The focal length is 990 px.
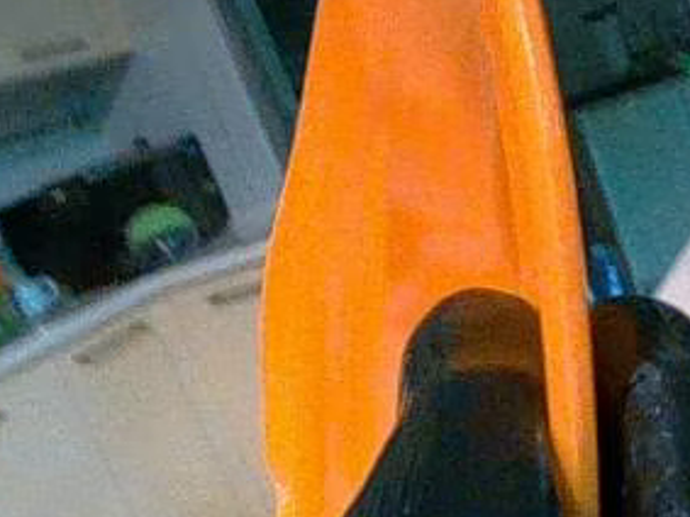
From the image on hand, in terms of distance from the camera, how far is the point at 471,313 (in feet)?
0.26

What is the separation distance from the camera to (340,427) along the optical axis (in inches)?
8.15

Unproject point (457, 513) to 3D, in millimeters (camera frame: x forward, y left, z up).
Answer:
(61, -7, -16)

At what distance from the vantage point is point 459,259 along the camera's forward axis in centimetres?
15.3

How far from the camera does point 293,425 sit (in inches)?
9.04

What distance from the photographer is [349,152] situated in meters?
0.19

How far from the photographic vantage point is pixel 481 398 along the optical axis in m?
0.07

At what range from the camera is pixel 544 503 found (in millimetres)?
62

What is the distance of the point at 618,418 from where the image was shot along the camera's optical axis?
0.07 metres

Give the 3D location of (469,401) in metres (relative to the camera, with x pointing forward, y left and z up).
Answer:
(0.069, -0.009, -0.010)

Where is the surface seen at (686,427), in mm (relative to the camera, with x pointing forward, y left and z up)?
(65, -23, -12)

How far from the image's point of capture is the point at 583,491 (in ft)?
0.22
